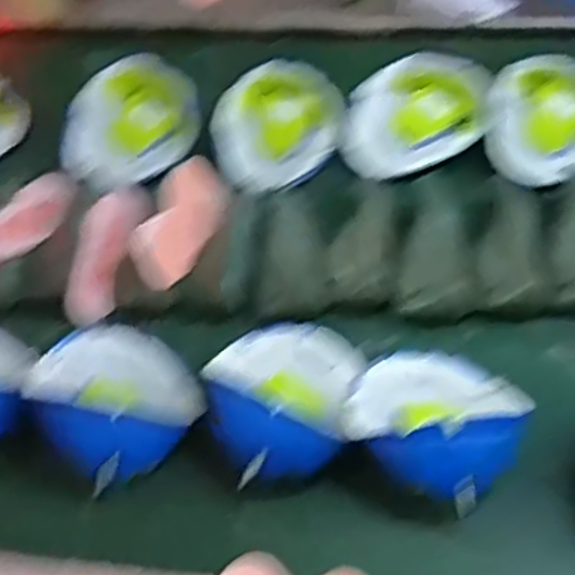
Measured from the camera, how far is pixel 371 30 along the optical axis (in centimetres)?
120.3

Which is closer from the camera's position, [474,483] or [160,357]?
[474,483]

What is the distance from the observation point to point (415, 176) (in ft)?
3.075

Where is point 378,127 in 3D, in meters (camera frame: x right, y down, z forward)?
(0.104, -0.182, 1.003)

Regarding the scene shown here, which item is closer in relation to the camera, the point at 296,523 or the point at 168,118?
the point at 296,523

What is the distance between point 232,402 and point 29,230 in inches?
13.01

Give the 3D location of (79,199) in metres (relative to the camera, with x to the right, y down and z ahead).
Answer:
(-0.228, -0.095, 0.928)

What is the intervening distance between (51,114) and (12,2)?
0.255 m

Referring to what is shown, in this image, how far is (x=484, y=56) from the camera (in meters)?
1.175

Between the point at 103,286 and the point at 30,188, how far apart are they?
0.568ft

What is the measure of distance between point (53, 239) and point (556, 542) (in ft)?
1.885

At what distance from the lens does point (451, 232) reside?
87.0 centimetres

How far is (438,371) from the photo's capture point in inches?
30.05

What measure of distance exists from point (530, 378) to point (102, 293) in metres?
0.415

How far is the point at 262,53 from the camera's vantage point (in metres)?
1.221

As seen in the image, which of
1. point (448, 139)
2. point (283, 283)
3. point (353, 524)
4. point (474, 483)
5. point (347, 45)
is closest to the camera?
point (474, 483)

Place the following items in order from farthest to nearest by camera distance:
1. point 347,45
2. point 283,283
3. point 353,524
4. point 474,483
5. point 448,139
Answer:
point 347,45
point 448,139
point 283,283
point 353,524
point 474,483

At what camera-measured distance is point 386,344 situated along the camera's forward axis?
2.736 ft

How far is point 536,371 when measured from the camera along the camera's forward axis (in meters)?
0.778

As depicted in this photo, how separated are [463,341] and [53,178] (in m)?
0.482

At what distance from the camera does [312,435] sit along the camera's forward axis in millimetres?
681

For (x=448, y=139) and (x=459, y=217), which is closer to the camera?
(x=459, y=217)

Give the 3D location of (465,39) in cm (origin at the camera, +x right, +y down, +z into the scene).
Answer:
(23.6, -32.9, 117.6)
